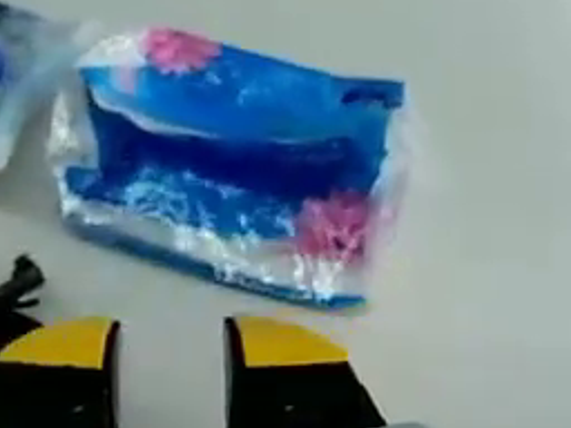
Prompt: Give the depth of point 543,74 relative to the camera.
A: 0.135 metres
B: 0.081 metres
C: 0.225 metres
Response: C

Prompt: Estimate depth: point 531,132.
A: 0.208 metres
B: 0.663 metres
C: 0.306 metres
D: 0.451 metres
Response: A

Prompt: Distance, point 375,261 to point 543,74?
A: 0.355 metres
B: 0.554 metres
C: 0.146 metres
D: 0.228 metres
Response: C

Prompt: which one is more distant point 186,290 or point 471,54
A: point 471,54
B: point 186,290
Response: A

Prompt: What's the distance to point 460,103 from the camera position?
A: 0.138 metres
B: 0.089 metres
C: 0.215 metres
Response: C

Prompt: I'd like to know which is nearer the camera: point 206,14 or point 375,261.
A: point 206,14
B: point 375,261
Response: B

Prompt: How far are point 531,132 and point 460,103 from each other?
A: 0.297 metres
B: 0.041 metres
C: 0.153 metres
D: 0.079 metres
Response: B

